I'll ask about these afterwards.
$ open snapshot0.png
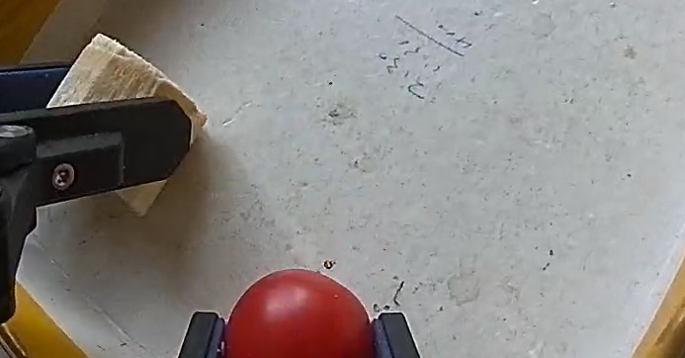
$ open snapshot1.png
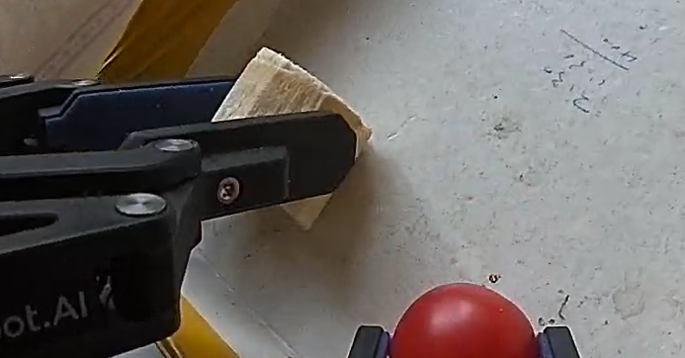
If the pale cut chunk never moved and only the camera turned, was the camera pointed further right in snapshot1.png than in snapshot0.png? no
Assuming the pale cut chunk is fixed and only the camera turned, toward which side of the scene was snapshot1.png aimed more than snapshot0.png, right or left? left
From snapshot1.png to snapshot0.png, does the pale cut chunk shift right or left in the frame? left
